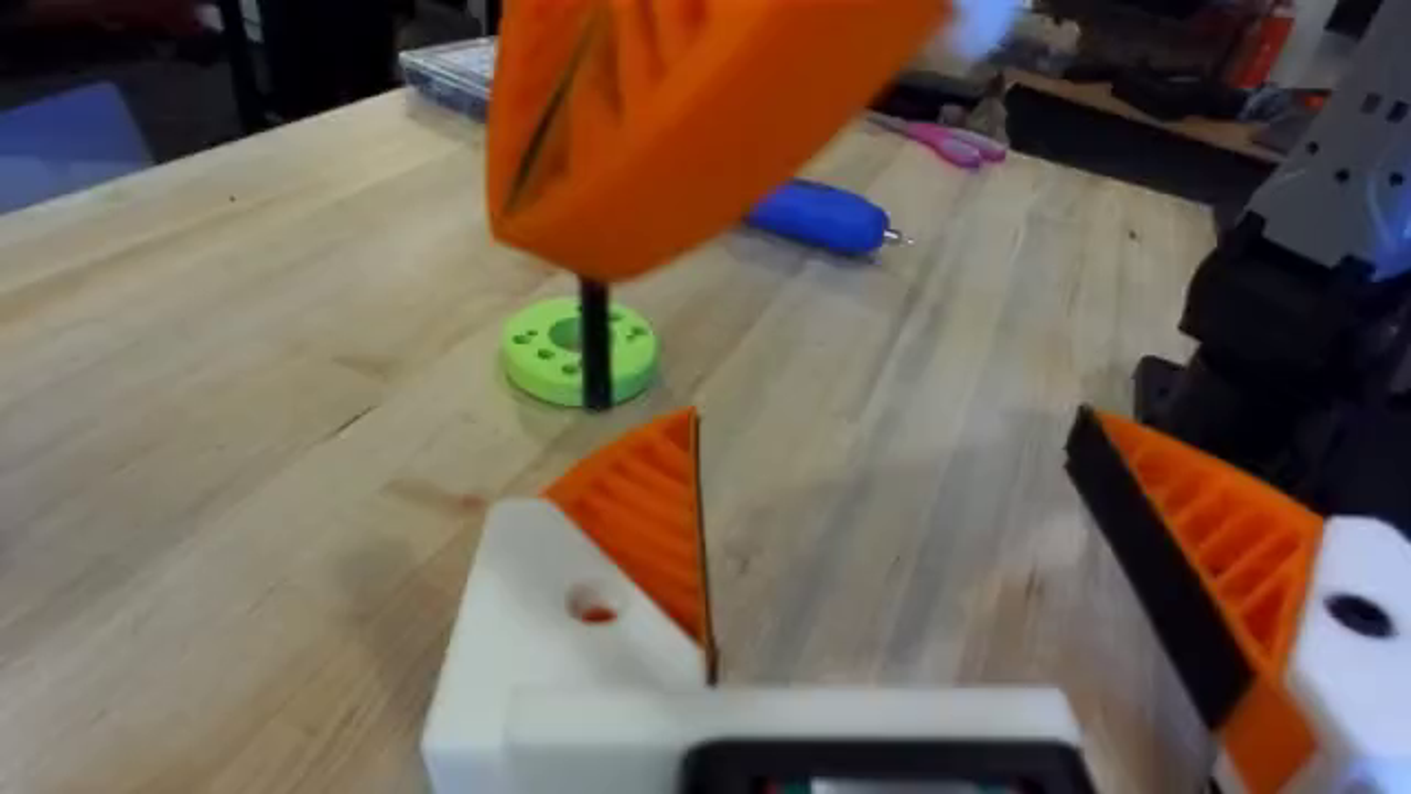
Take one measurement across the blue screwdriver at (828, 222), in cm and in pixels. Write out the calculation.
Real size ≈ 4.6 cm
Opposite edges: (822, 247), (839, 187)
Size in the image = √((839 - 822)² + (247 - 187)²) = 62 px
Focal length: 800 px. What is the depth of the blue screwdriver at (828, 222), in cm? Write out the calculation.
Depth = focal length × real size / size in the image = 800 × 4.6 / 62 = 59.4 cm
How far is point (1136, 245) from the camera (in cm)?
73.3
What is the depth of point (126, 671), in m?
0.291
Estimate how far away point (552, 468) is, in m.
0.403
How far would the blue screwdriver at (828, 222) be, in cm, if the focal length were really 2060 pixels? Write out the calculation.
Depth = focal length × real size / size in the image = 2060 × 4.6 / 62 = 152.8 cm
